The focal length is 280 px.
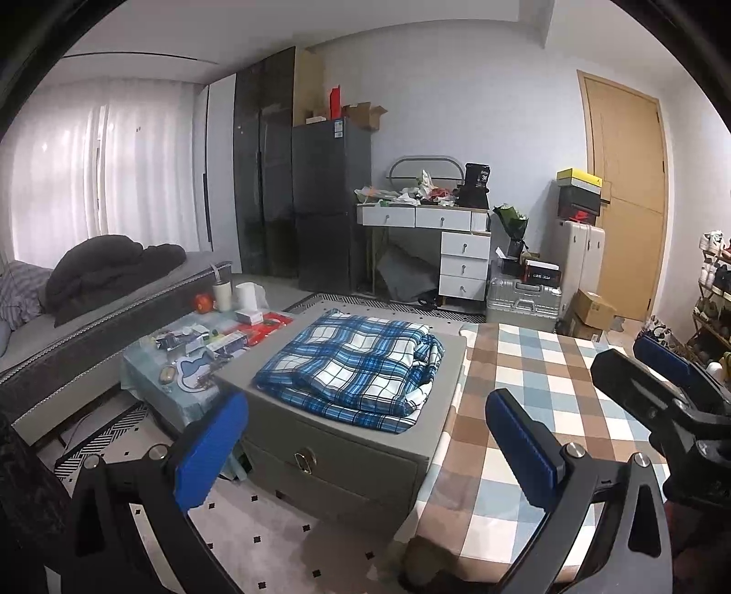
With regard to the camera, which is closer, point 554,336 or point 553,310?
point 554,336

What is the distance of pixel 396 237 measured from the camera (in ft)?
6.589

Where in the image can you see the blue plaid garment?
[352,360]

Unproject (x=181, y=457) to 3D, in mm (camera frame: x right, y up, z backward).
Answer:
(-53, -42, -61)

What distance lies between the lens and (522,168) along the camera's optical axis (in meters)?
1.662

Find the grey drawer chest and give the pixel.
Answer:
[329,462]

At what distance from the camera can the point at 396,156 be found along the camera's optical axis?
1.946m

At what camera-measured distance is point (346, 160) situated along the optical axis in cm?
167.6

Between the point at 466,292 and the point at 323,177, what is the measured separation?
124.2 centimetres

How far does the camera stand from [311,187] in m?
1.814

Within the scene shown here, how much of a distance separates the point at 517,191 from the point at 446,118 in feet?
2.539

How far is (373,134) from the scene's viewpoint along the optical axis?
1.932 metres

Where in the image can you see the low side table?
(151,365)

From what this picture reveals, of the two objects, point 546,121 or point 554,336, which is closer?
point 554,336

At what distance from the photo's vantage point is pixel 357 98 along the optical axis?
184.6 cm

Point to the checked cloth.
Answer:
[548, 411]

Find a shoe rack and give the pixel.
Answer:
[715,292]

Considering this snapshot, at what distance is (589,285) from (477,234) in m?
0.844

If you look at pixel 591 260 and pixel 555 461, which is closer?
pixel 555 461

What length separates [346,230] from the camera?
73.62 inches

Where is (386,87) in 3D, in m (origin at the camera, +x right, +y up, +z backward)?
(0.170, 1.803, -1.745)

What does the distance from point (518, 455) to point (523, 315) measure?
1.654m
